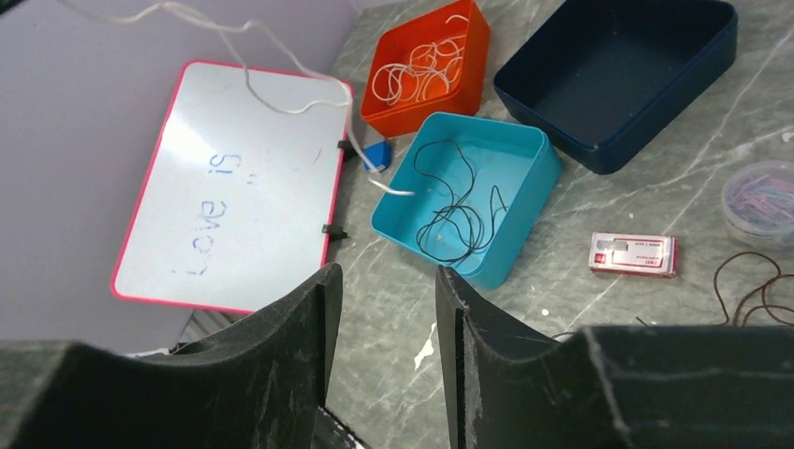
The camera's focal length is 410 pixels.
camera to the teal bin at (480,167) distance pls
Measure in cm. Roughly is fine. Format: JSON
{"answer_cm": 54}

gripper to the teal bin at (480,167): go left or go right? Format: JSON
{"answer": "right"}

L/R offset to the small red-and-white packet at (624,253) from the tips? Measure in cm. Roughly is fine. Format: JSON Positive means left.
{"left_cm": -21}

